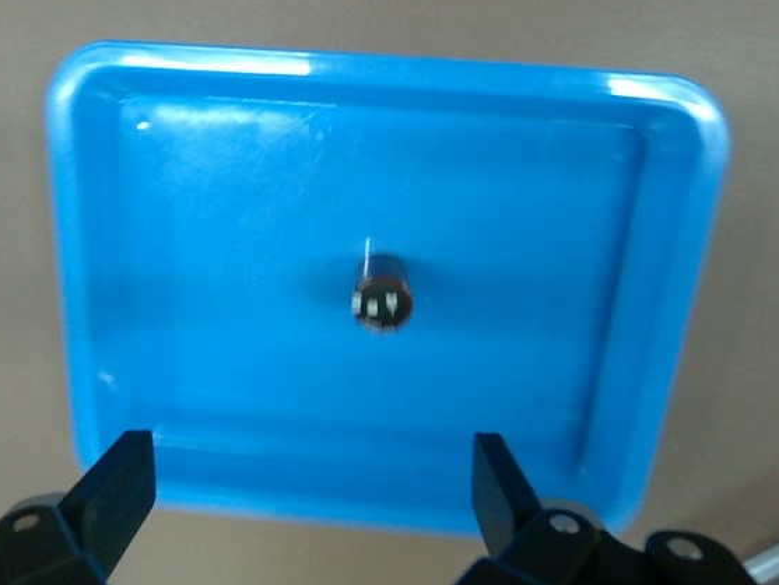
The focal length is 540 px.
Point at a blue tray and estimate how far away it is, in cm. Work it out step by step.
Position in the image: (228, 181)
Edge pixels: (59, 271), (689, 311)
Size in the image = √((689 − 59)² + (311 − 271)²) = 631 px
True size ≈ 33.2 cm
Distance from the camera = focal length × true size ÷ size in the image = 540 × 33.2 ÷ 631 = 28.4 cm
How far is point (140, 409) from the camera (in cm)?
33.9
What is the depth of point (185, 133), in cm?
29.2
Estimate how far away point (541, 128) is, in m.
0.282
